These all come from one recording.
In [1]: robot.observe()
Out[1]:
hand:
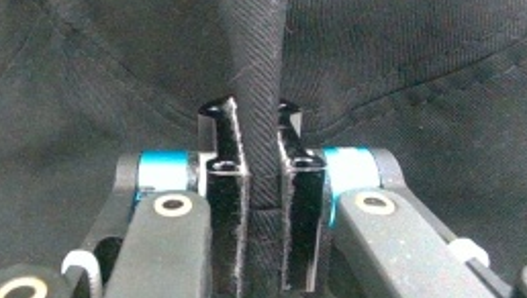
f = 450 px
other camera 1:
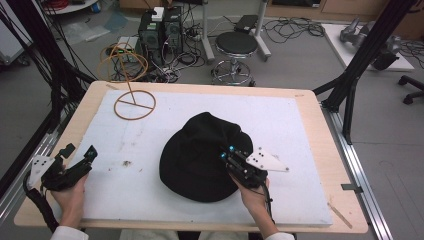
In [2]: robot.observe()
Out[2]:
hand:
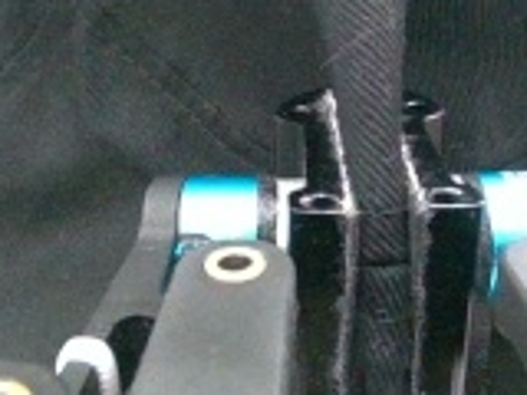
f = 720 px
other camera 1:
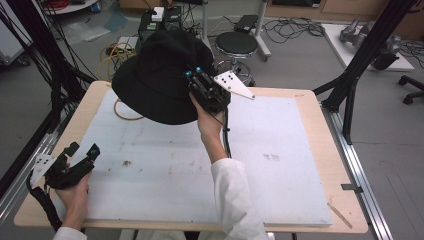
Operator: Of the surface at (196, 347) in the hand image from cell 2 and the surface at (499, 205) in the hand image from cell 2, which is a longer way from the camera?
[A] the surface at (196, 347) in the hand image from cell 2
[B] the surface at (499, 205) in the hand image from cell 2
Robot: [B]
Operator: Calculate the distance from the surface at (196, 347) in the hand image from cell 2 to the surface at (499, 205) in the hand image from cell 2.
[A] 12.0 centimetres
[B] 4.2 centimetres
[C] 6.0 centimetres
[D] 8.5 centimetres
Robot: [B]
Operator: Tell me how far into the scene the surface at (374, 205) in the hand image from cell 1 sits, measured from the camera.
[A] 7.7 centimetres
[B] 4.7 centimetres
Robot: [A]
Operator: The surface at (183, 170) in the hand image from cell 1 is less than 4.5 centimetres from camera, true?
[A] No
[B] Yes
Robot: [A]
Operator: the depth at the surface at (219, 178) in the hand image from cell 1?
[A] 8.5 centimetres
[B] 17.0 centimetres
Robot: [A]
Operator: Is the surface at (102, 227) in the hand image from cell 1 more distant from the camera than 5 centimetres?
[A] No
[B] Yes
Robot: [B]
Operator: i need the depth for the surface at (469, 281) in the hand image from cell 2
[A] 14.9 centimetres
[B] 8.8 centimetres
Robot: [B]
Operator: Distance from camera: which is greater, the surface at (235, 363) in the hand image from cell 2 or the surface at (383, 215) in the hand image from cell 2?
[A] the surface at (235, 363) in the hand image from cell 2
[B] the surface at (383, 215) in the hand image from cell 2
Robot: [B]
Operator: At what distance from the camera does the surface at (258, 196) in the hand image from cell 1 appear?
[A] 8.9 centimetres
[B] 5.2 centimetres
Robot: [A]
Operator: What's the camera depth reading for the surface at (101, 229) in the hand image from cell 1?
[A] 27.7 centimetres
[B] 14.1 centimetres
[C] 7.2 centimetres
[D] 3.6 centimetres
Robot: [C]
